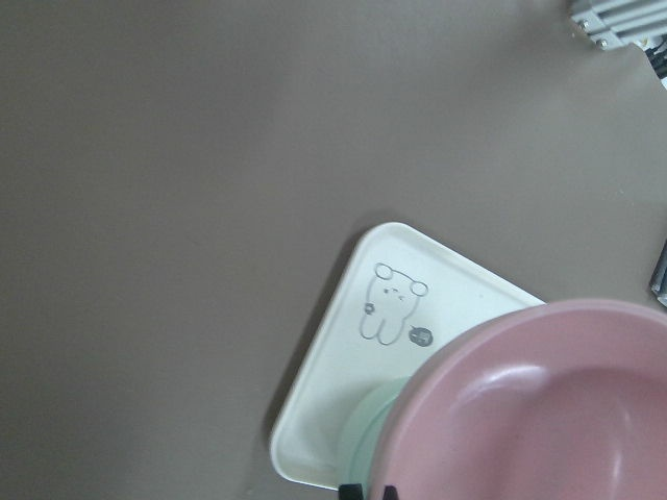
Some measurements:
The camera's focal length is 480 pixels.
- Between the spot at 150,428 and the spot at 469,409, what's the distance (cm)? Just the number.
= 23.3
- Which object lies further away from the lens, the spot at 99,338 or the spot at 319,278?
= spot at 319,278
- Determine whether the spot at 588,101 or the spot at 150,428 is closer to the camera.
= spot at 150,428
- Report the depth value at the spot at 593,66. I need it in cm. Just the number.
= 48.8
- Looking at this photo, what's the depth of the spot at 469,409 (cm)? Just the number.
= 19.7
